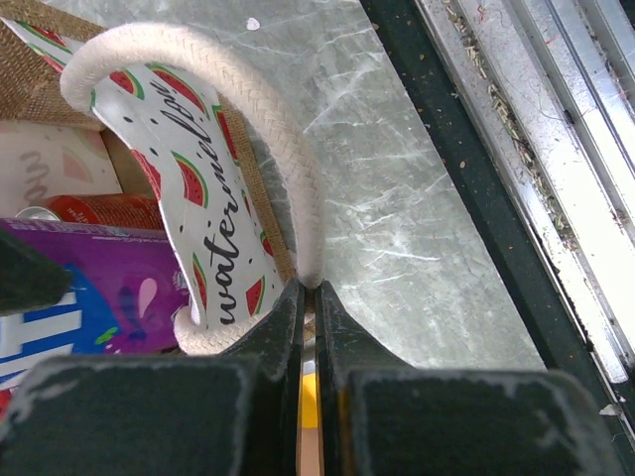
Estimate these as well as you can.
The direct distance between the surface at 604,261 and the surface at 552,186 works out to 2.2 inches.
From the lens, the surface at 616,205 is about 9.0 inches away.
Measured from the camera, the surface at 411,152 is 10.2 inches away.
The depth at the surface at 458,189 is 10.6 inches.
Along the camera's viewing axis, the surface at 604,261 is 9.2 inches out.
The z-distance from the camera to the surface at 552,186 is 9.3 inches.
The surface at 212,302 has a depth from the camera of 6.6 inches.
The range from the camera to the surface at 164,438 is 1.2 inches.
